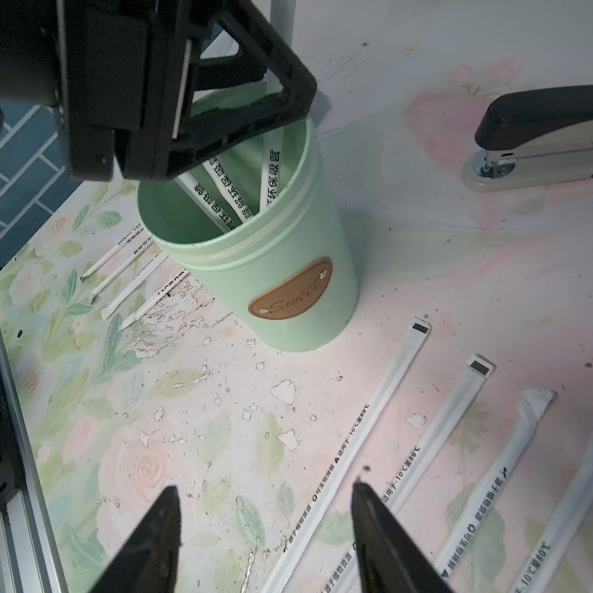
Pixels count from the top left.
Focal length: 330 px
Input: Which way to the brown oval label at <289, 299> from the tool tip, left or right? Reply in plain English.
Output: With the gripper as reference, the brown oval label at <289, 299> sits to the right.
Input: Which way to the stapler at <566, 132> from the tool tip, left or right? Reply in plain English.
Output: With the gripper as reference, the stapler at <566, 132> sits to the right.
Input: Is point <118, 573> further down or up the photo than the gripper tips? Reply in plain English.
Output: Point <118, 573> is further down in the photo.
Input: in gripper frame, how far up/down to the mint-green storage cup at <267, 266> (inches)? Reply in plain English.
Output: The gripper's vertical error to the mint-green storage cup at <267, 266>, expressed in its own frame, is 1 inch up.
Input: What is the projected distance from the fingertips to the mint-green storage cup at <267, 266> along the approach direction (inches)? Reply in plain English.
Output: The fingertips would draw level with the mint-green storage cup at <267, 266> after a forward move of 4 inches.
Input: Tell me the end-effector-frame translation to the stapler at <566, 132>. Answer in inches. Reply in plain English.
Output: In the end effector's own frame, reaching the stapler at <566, 132> takes a move of 8 inches to the right, 3 inches up and 7 inches forward.
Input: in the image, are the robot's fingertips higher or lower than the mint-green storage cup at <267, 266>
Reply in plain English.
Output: The robot's fingertips are lower in the image.
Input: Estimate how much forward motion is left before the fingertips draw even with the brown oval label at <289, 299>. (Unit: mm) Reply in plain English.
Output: The forward distance from the fingertips along the tool axis to the brown oval label at <289, 299> is 134 millimetres.
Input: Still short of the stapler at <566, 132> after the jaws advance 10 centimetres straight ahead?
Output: yes
